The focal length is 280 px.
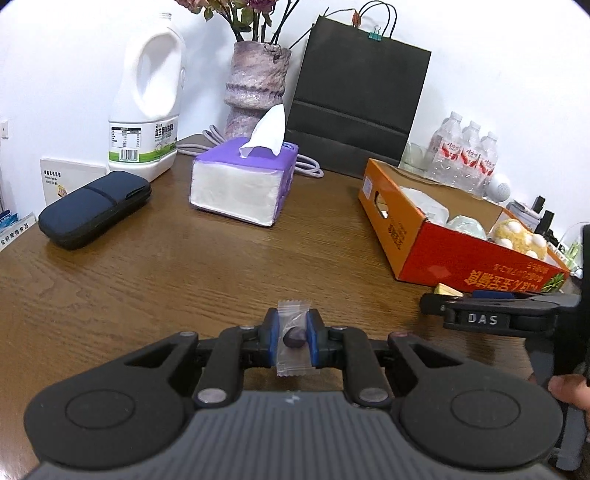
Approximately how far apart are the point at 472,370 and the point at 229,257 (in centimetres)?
20.8

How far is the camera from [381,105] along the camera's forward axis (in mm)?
480

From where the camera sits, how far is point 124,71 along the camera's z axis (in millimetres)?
229

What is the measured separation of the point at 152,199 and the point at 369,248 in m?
0.26

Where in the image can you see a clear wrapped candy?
[294,335]

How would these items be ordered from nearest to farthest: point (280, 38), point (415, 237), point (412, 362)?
point (412, 362) → point (415, 237) → point (280, 38)

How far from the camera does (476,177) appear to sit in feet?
1.91

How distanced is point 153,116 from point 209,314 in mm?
258

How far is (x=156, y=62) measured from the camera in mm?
272

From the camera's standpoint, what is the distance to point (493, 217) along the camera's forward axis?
0.45 m

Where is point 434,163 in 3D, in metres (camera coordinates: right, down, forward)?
(0.343, -0.205, 0.586)

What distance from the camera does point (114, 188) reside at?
242mm

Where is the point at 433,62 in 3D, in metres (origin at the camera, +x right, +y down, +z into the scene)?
(0.339, -0.448, 0.492)

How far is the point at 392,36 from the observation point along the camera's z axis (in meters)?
0.47

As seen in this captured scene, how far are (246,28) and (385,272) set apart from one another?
51.3cm

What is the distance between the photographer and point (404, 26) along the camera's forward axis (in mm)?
456

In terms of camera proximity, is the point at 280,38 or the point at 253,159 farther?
the point at 280,38

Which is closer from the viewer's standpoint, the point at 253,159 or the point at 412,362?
the point at 412,362
